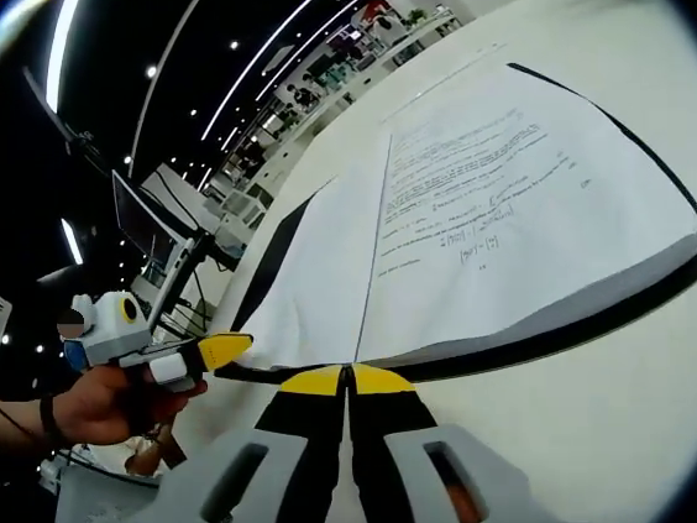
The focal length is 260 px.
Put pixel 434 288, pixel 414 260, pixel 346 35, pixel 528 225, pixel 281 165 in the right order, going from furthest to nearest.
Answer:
1. pixel 346 35
2. pixel 281 165
3. pixel 414 260
4. pixel 434 288
5. pixel 528 225

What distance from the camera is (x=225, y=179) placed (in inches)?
189.28

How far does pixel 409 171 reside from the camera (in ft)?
0.721

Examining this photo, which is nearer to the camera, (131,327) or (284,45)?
(131,327)

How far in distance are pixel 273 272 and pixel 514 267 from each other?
318 mm

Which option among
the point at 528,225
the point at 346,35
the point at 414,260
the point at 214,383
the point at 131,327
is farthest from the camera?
the point at 346,35

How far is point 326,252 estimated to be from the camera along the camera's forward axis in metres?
0.252

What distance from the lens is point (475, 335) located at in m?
0.094

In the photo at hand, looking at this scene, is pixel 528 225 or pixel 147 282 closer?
pixel 528 225

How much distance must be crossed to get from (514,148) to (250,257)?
0.528 metres

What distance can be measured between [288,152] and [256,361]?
8.657ft

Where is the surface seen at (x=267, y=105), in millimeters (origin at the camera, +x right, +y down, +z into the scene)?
(-1728, -3358, 4728)

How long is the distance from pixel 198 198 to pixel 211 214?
0.964 m

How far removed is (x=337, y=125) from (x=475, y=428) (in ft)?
2.996

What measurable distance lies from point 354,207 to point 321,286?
96mm

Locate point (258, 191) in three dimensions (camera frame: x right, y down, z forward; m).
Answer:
(-1.130, -0.889, 3.088)

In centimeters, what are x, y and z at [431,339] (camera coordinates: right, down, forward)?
(3.7, 3.5, 11.0)

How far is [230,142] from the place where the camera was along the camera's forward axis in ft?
15.832

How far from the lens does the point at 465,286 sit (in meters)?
0.112

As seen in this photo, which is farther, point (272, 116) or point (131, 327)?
point (272, 116)

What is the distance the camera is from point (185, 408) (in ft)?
1.090

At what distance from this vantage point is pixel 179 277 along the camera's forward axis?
457mm

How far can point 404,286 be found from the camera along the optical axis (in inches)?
5.68
